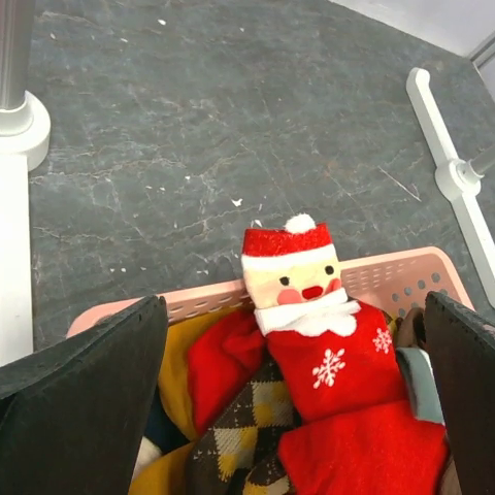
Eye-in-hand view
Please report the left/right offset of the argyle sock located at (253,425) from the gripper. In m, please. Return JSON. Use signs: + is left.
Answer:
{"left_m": 0.023}
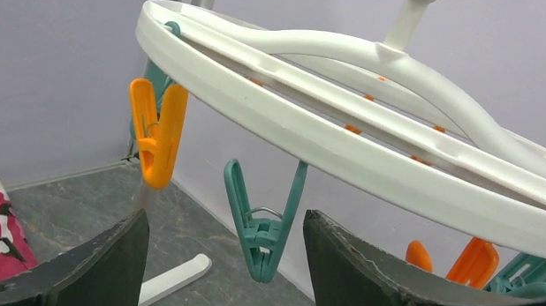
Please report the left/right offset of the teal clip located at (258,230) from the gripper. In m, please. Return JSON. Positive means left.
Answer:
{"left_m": -0.014}
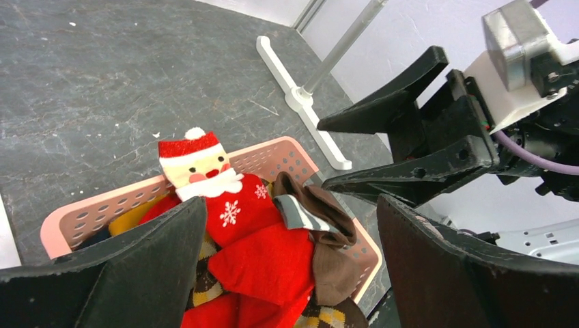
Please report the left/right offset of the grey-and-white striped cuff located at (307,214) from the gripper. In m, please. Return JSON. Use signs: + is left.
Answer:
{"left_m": -0.016}
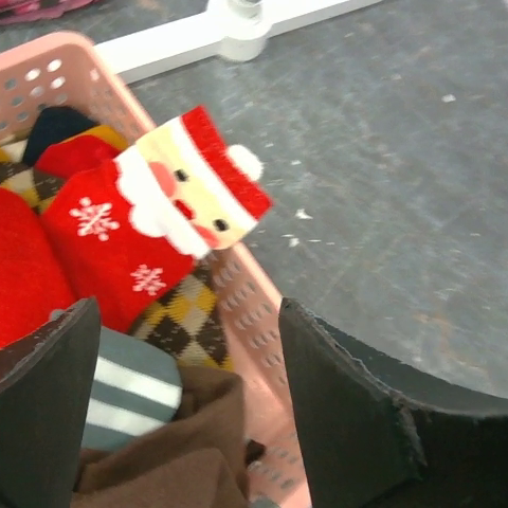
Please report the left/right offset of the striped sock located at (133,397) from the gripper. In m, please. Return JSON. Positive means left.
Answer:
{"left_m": 0.025}
